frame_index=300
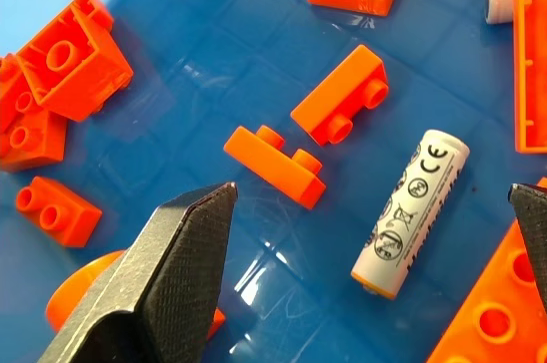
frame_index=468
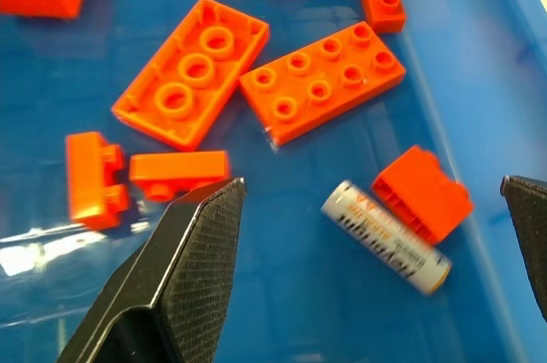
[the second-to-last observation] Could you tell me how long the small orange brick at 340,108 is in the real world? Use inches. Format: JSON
{"estimate_in": 1.3}

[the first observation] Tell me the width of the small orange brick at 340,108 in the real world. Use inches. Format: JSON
{"estimate_in": 0.6}

